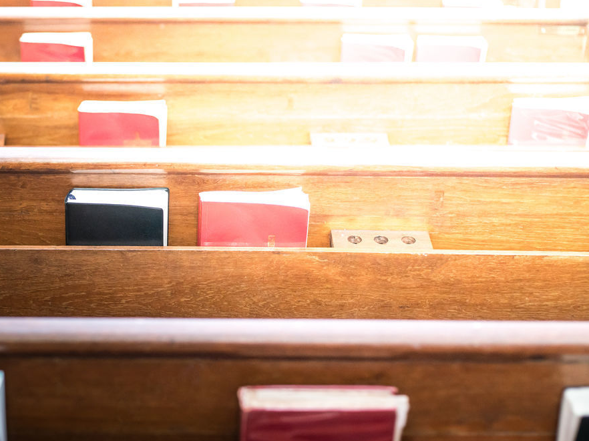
From the camera, how far is point <462, 391>?
155 cm
I need to know if the black book located at <117, 217> is closer than 90 cm to the camera.
No
Point <499, 117> is further than point <230, 337> by how much?
124 cm
What's the distance from my viewpoint to the red and white book located at <320, 428>?
151 cm
Depth of point <559, 430> from the viewer?
154 cm
Measure point <499, 117> to the black book located at <117, 217>, straight line.
113 cm
Determine the distance from the red and white book located at <320, 428> to point <559, 430>.
31 cm
